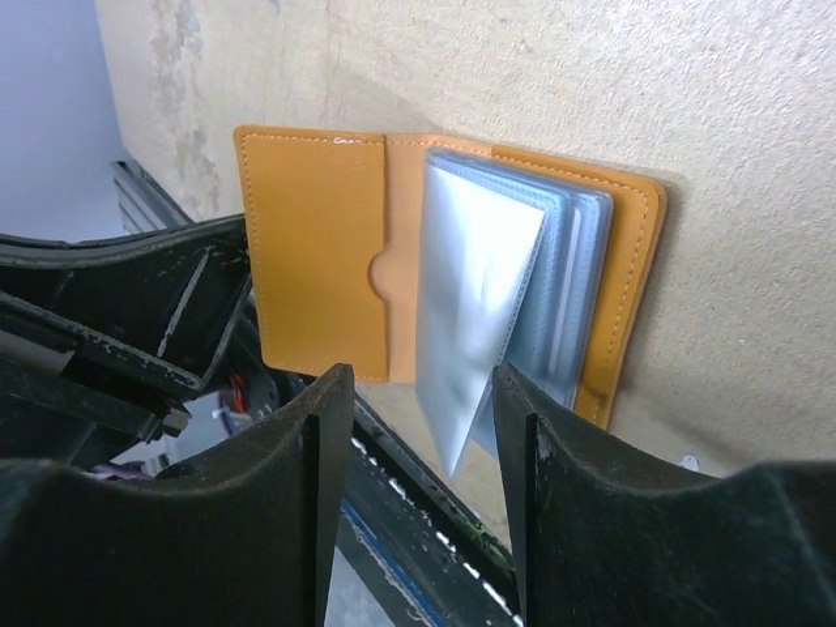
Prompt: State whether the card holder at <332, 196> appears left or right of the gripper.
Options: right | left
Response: left

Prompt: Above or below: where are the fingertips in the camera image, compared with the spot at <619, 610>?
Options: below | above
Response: above

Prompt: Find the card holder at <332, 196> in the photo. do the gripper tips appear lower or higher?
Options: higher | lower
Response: lower

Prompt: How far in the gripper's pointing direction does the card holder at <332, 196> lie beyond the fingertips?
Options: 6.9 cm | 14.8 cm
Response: 6.9 cm

